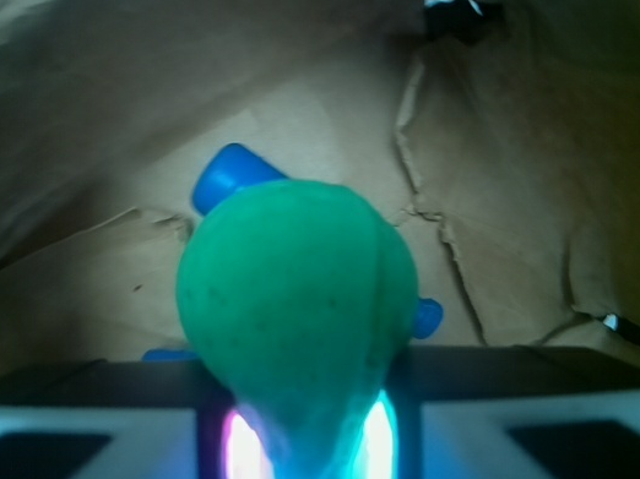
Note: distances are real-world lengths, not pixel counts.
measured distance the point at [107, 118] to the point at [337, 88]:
99mm
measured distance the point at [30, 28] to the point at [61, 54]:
31mm
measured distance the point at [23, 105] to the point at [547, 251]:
222mm
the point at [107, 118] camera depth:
151mm
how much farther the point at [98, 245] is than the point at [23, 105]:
52mm
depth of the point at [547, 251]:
198mm
